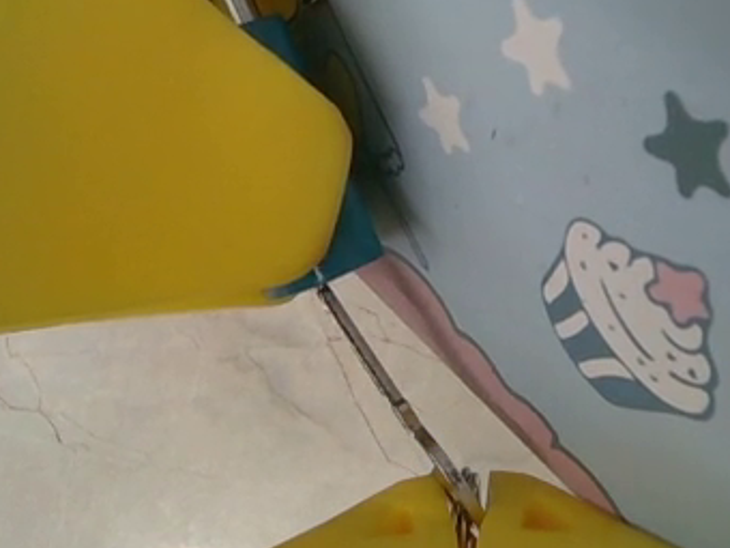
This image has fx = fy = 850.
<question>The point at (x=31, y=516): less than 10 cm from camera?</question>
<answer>No.</answer>
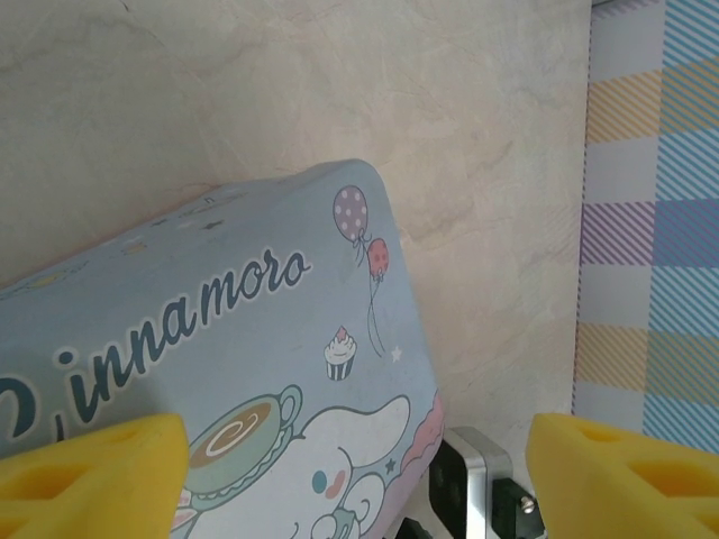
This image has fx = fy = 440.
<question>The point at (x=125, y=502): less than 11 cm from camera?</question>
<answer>Yes.</answer>
